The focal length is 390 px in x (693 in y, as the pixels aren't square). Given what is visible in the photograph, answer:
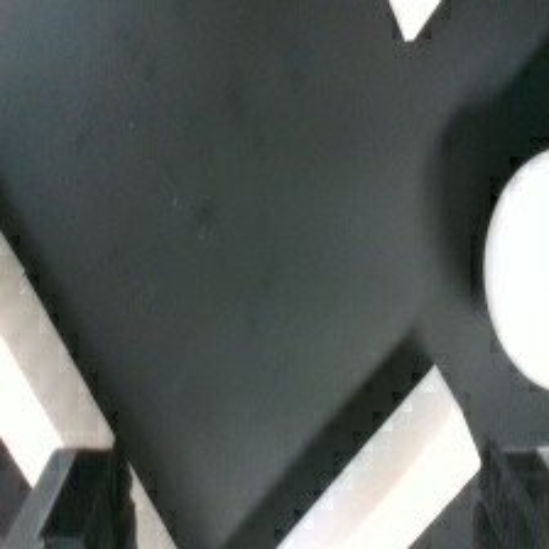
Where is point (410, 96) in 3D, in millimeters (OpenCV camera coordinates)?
(64, -47, 187)

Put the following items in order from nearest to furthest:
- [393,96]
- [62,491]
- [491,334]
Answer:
[62,491], [393,96], [491,334]

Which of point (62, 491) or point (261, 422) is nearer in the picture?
point (62, 491)

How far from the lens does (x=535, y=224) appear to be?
0.16 meters

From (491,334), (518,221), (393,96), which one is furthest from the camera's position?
(491,334)

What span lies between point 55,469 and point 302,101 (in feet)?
0.46

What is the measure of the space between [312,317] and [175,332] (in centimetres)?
7.1

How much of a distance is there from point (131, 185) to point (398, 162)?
0.13m

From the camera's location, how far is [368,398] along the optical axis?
212mm

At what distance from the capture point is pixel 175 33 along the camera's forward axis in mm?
178

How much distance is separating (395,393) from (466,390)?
4.0 centimetres

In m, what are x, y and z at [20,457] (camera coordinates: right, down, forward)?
(-0.114, 0.046, 0.171)

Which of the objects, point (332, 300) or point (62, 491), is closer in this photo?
point (62, 491)

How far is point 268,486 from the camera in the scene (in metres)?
0.22

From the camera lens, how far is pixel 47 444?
172 millimetres

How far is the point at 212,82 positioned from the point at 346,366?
0.11 metres

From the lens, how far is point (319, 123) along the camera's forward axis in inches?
7.38

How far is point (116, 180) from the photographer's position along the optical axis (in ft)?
0.61

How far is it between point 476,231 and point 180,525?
183mm

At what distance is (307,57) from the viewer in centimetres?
18.2

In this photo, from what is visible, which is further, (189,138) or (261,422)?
(261,422)

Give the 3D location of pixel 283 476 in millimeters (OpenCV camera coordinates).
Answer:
(3, 65, 217)

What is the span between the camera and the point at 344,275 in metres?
0.20
